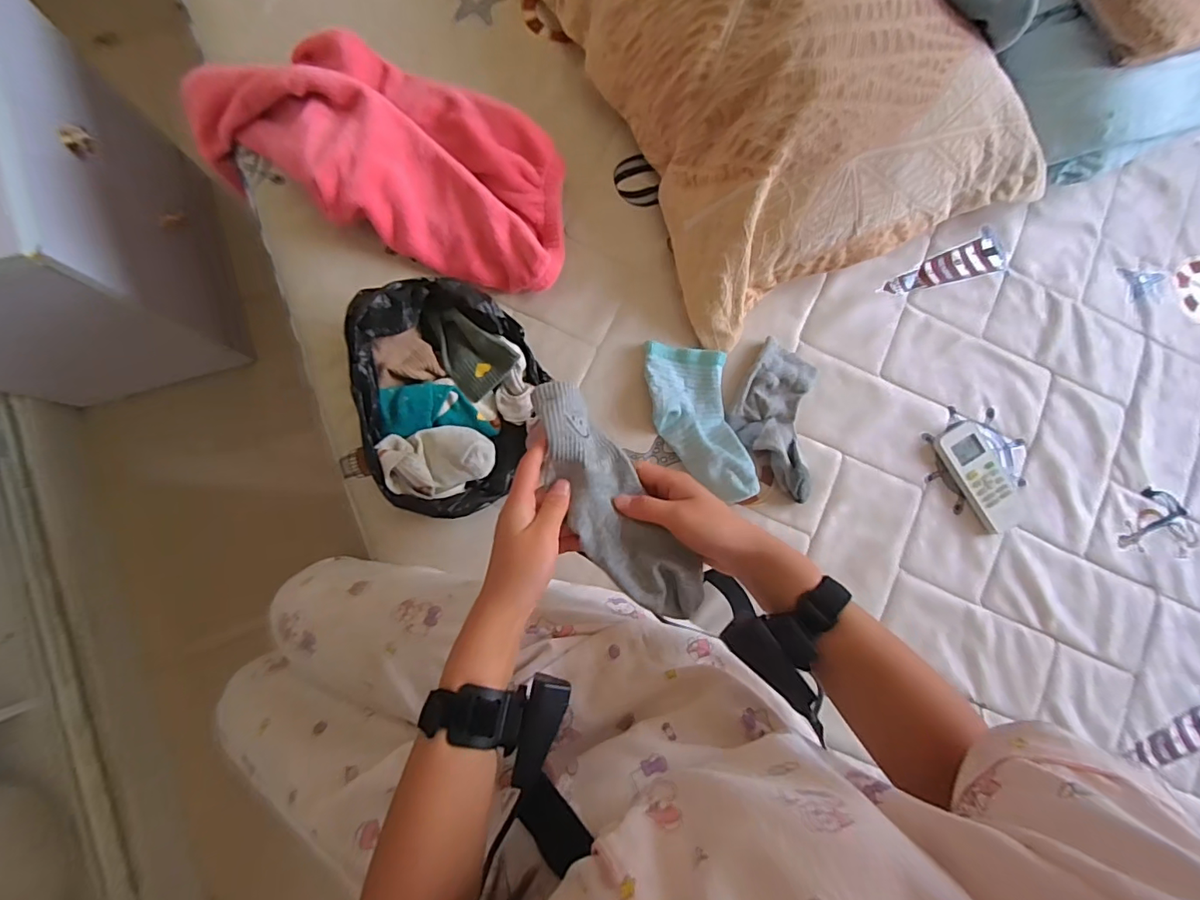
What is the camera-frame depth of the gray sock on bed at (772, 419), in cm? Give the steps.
Edges: (770, 337), (801, 503)
Actual size across the view ≈ 19.0 cm
Size in the image = √((801 − 770)² + (503 − 337)²) = 169 px
Focal length ≈ 520 px
Distance = focal length × actual size ÷ size in the image = 520 × 19.0 ÷ 169 = 58.5 cm
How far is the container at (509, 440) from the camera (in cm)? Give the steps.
Edges: (446, 277), (446, 518)
Actual size across the view ≈ 24.1 cm
Size in the image = 518 − 277 = 241 px
Distance = focal length × actual size ÷ size in the image = 520 × 24.1 ÷ 241 = 52.0 cm
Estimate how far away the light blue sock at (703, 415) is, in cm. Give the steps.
Edges: (685, 347), (727, 502)
Actual size across the view ≈ 17.7 cm
Size in the image = √((727 − 685)² + (502 − 347)²) = 161 px
Distance = focal length × actual size ÷ size in the image = 520 × 17.7 ÷ 161 = 57.2 cm
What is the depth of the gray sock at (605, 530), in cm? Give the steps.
Edges: (532, 395), (691, 618)
Actual size across the view ≈ 22.2 cm
Size in the image = √((691 − 532)² + (618 − 395)²) = 274 px
Distance = focal length × actual size ÷ size in the image = 520 × 22.2 ÷ 274 = 42.1 cm
